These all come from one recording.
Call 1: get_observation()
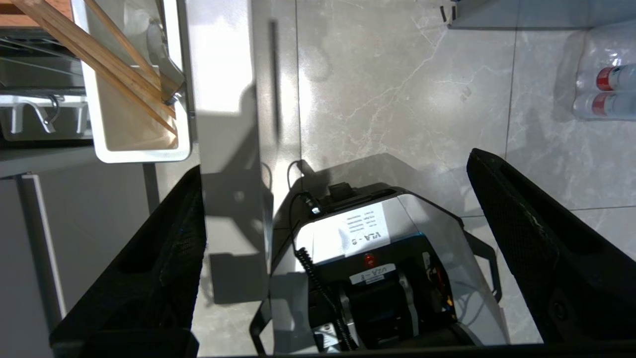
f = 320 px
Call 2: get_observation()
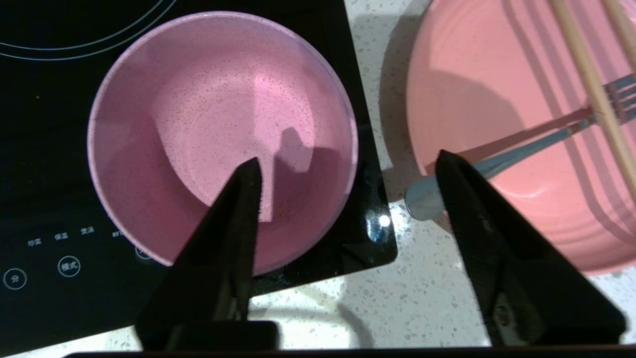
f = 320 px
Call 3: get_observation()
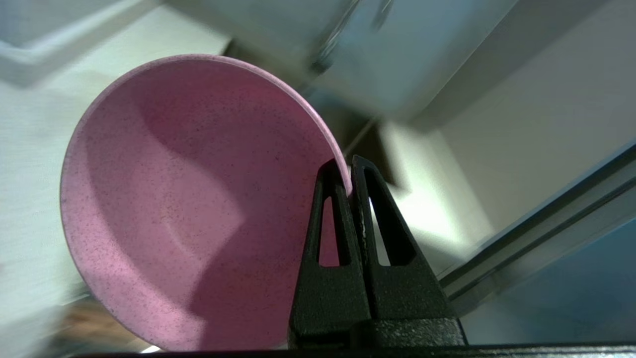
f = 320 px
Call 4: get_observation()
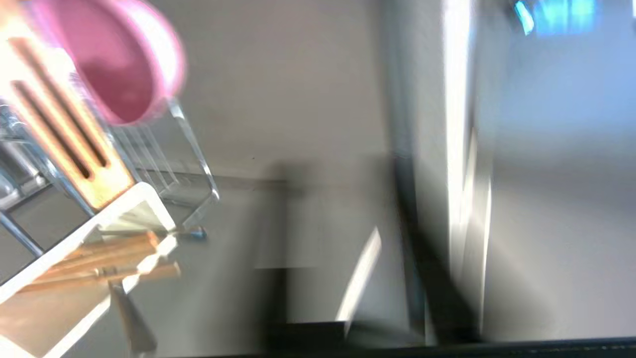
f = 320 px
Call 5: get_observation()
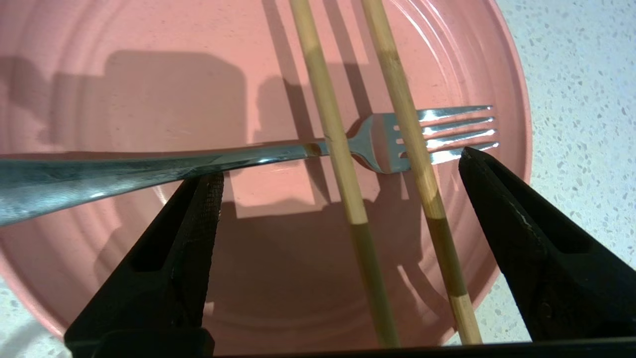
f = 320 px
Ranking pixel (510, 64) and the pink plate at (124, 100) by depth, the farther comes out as pixel (510, 64).
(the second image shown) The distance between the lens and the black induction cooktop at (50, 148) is 190 mm.
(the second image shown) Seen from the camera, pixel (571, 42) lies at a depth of 201 mm.
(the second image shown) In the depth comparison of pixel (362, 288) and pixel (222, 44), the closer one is pixel (222, 44).
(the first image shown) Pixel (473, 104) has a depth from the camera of 904 mm.
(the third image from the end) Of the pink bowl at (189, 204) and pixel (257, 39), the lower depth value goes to the pink bowl at (189, 204).
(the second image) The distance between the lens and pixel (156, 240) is 153 mm.
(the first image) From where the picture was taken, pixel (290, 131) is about 876 mm away.
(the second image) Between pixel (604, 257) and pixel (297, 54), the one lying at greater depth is pixel (604, 257).
